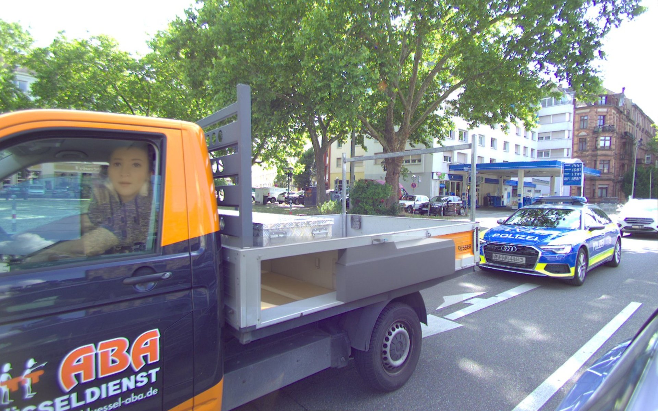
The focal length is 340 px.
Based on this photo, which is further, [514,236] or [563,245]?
[514,236]

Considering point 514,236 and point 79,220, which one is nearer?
point 79,220

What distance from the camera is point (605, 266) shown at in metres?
7.87

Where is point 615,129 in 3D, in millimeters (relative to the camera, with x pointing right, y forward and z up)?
(44073, 51533, 10525)

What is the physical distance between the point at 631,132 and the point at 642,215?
2206 inches

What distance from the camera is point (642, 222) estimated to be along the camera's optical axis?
1447cm

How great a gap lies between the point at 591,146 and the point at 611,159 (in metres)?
3.23

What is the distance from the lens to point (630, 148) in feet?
184

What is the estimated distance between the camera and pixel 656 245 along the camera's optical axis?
1182 cm

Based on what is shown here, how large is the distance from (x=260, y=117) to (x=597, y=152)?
66814 mm

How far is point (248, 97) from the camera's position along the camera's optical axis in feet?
6.19

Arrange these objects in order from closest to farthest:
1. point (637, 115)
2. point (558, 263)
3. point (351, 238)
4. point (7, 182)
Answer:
1. point (7, 182)
2. point (351, 238)
3. point (558, 263)
4. point (637, 115)

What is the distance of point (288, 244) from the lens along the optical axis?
168 inches

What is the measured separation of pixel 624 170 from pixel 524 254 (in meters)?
70.2

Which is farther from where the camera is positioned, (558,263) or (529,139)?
(529,139)

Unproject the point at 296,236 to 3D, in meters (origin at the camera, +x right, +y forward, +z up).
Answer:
(-0.36, 4.36, -0.43)

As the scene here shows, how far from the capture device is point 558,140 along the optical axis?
5567 cm

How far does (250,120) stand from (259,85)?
0.25 meters

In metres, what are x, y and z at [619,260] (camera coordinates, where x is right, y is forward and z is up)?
(6.87, 7.93, -1.32)

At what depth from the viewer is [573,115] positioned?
54.9m

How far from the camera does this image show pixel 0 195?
259 centimetres

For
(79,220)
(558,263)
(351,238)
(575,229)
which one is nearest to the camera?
(79,220)

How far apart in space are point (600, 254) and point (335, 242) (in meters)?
5.74
